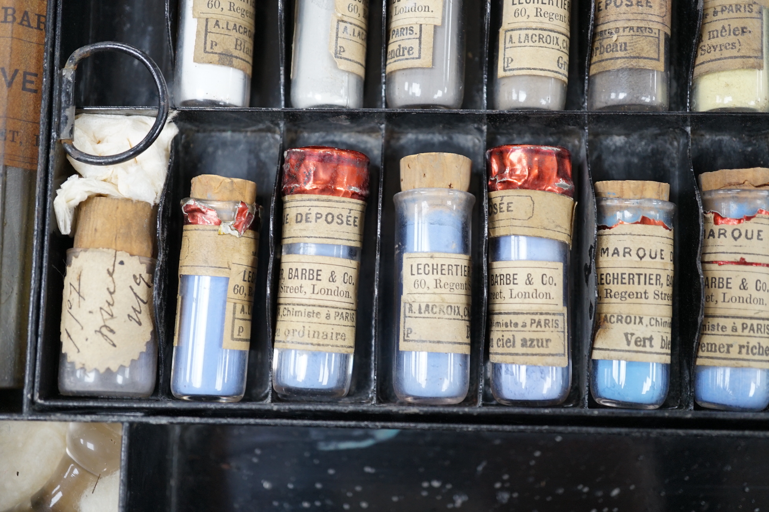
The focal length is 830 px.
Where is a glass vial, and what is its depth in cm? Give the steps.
Location: (530, 274)
Edge pixels: (527, 145), (530, 403)
Apparent size = √((530 − 527)² + (403 − 145)²) = 258 px
Actual size ≈ 5.5 cm
Depth = focal length × actual size / apparent size = 830 × 5.5 / 258 = 17.7 cm
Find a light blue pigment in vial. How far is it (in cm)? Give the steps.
Location: (430, 236)
Edge pixels: (427, 403), (433, 188)
Apparent size = √((433 − 427)² + (403 − 188)²) = 215 px
Actual size ≈ 4.6 cm
Depth = focal length × actual size / apparent size = 830 × 4.6 / 215 = 17.8 cm
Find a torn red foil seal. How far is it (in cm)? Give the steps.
Location: (213, 218)
Edge pixels: (181, 211), (253, 222)
Apparent size = √((253 − 181)² + (222 − 211)²) = 73 px
Actual size ≈ 1.6 cm
Depth = focal length × actual size / apparent size = 830 × 1.6 / 73 = 18.2 cm
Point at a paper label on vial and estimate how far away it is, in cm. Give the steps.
Location: (634, 293)
Edge pixels: (632, 359), (635, 224)
Apparent size = √((635 − 632)² + (359 − 224)²) = 135 px
Actual size ≈ 2.9 cm
Depth = focal length × actual size / apparent size = 830 × 2.9 / 135 = 17.8 cm
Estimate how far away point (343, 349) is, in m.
0.178
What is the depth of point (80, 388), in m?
0.175
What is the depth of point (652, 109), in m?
0.182
